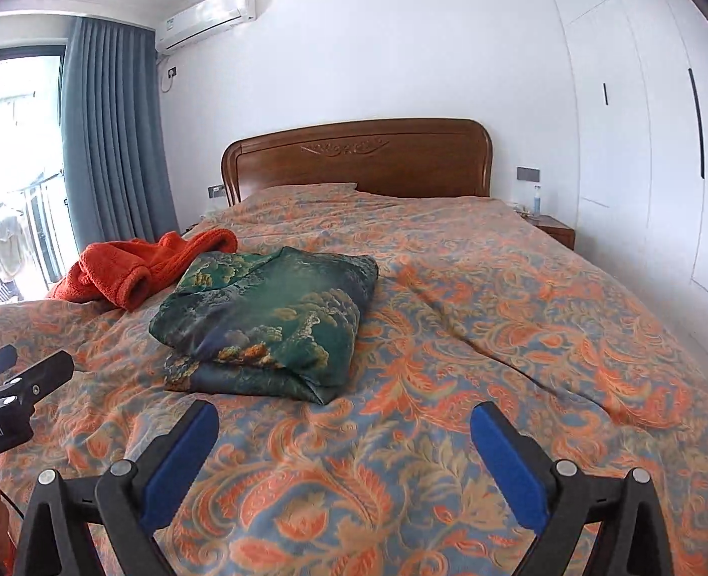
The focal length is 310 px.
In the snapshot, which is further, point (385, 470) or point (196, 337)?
point (196, 337)

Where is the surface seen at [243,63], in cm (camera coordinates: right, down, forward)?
(-80.7, -172.3, 178.3)

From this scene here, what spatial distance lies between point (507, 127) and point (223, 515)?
2.36 meters

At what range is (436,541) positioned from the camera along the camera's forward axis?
0.16 m

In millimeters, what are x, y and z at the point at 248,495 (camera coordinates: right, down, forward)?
(-87, 171, 203)

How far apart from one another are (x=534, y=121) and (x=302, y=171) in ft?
5.58

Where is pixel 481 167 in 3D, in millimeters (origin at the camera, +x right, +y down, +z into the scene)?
(851, -809, 1828)

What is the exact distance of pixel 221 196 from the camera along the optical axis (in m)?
2.32

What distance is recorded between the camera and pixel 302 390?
31.7cm

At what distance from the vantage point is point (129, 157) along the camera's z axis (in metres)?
1.65

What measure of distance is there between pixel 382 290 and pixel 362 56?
197.5 centimetres

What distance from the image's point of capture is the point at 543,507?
59 millimetres

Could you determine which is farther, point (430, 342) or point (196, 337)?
point (430, 342)

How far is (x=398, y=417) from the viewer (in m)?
0.28

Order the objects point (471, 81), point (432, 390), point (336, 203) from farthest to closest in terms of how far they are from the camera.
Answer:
point (471, 81) > point (336, 203) > point (432, 390)

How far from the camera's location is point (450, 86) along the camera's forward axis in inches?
67.02

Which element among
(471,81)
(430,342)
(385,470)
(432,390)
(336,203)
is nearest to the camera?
(385,470)

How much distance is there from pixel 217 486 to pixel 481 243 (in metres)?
0.76

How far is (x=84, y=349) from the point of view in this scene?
1.293 feet

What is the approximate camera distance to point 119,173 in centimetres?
158.7

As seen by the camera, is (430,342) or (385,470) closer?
(385,470)

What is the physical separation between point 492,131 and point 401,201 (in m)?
1.19

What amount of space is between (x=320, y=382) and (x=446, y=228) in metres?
0.71
